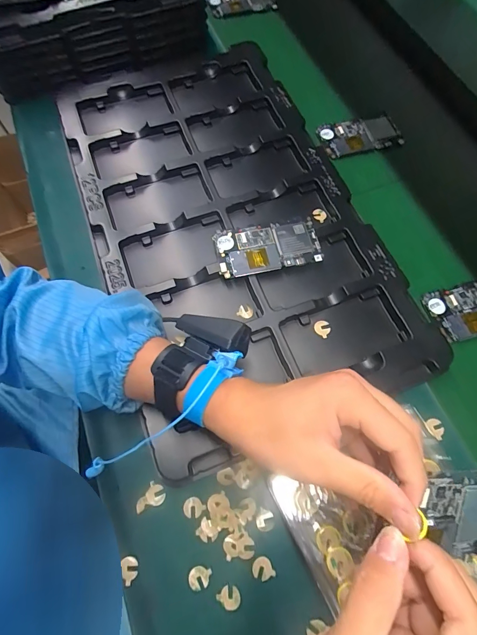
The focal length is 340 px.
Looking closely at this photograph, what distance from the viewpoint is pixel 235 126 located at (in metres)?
0.498

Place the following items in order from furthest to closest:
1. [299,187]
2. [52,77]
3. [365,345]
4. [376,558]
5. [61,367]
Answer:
[52,77] > [299,187] > [365,345] > [61,367] > [376,558]

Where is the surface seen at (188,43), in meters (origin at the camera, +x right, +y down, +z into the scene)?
(-0.080, -0.446, 0.525)

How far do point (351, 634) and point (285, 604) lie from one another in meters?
0.160

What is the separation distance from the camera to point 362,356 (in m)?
0.389

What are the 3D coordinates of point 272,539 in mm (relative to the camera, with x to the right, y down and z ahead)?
(32, 205, 339)

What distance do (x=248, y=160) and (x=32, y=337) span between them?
0.351 metres

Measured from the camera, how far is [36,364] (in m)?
0.306

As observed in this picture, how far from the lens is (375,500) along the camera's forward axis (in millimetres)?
216

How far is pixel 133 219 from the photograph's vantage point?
483 mm

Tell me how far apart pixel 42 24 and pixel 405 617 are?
28.59 inches

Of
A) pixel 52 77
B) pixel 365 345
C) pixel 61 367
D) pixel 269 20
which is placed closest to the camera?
pixel 61 367

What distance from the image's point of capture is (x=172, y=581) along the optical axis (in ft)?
1.063

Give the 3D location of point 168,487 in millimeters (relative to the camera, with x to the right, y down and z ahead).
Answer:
(-69, 165, 349)

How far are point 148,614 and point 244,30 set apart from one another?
35.59 inches

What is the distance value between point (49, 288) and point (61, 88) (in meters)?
0.388

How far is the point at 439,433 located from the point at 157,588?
0.310 meters

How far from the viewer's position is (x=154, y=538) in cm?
33.6

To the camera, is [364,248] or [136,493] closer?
[136,493]

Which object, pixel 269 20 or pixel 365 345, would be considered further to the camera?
pixel 269 20

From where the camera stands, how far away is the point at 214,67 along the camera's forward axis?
1.693ft

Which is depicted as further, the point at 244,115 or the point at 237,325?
the point at 244,115

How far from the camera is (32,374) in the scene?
12.35 inches
